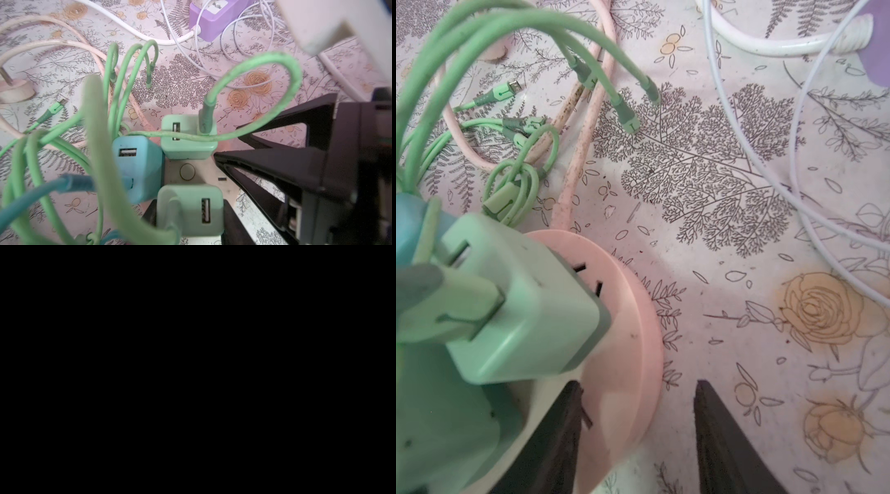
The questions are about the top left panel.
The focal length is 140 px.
the mint charger at <186, 137> depth value: 4 in
camera-to-point at <248, 89> distance: 8 in
the blue charger at <138, 167> observed depth: 4 in
the mint plug at <190, 209> z-depth: 3 in
the point at <89, 198> distance to camera: 6 in
the point at <353, 89> distance to camera: 7 in
